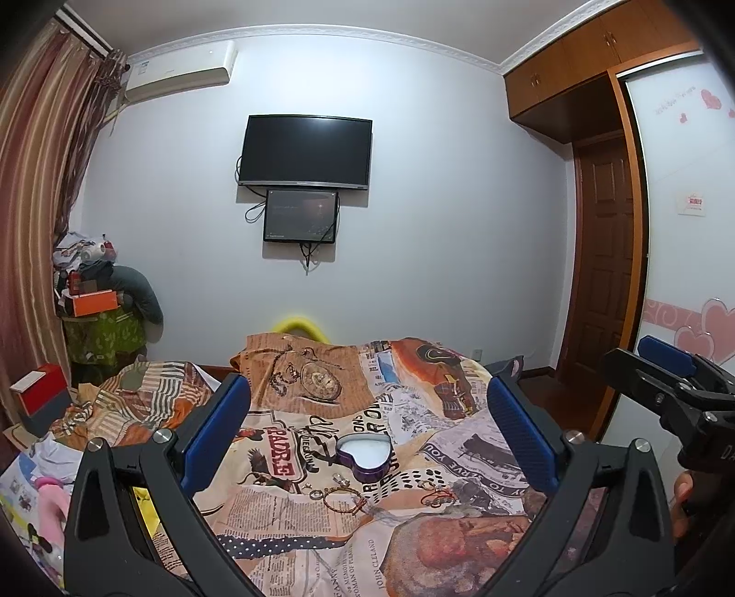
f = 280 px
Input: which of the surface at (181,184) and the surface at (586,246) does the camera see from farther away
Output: The surface at (586,246).
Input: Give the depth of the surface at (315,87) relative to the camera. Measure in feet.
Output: That's 4.6 feet.
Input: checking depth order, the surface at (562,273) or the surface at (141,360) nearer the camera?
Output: the surface at (141,360)
